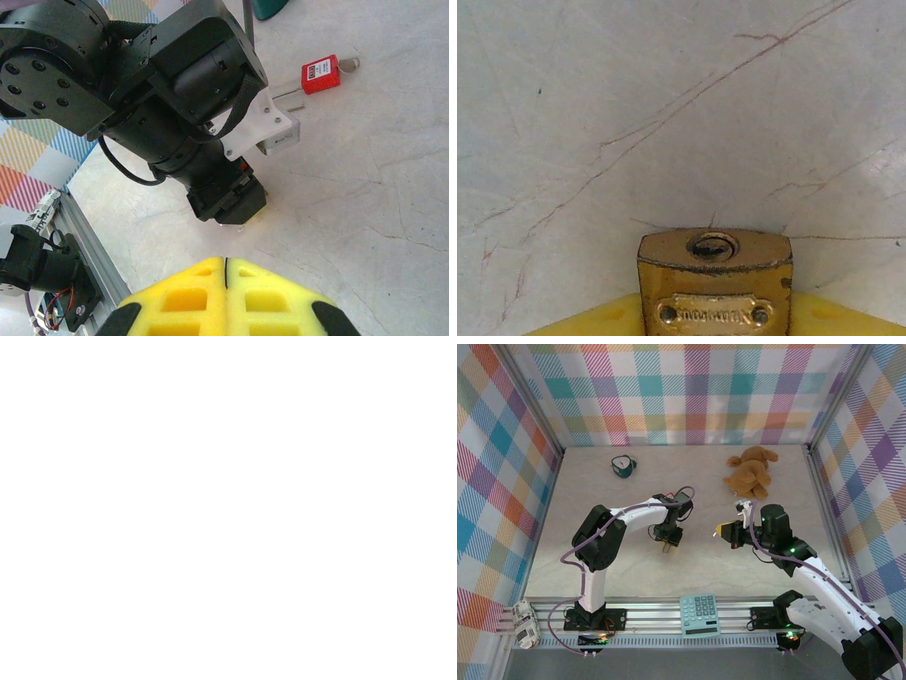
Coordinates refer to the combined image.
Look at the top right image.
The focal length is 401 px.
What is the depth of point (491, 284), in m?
0.091
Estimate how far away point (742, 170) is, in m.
0.077
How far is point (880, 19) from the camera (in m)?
0.065
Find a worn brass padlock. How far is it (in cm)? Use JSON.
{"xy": [713, 269], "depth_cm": 7.2}
